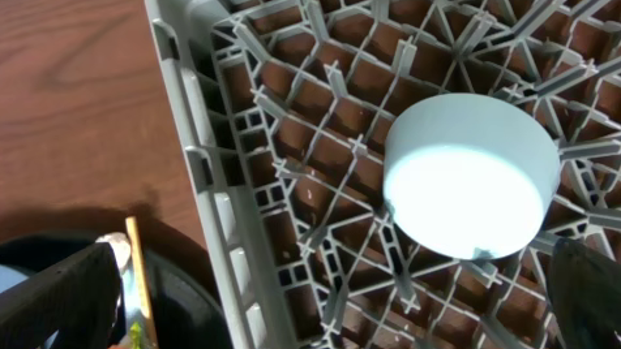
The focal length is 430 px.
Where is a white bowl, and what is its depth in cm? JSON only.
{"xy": [471, 168], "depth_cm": 24.7}
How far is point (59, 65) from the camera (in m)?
0.41
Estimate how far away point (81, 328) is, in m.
0.08
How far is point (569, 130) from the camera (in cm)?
34.4
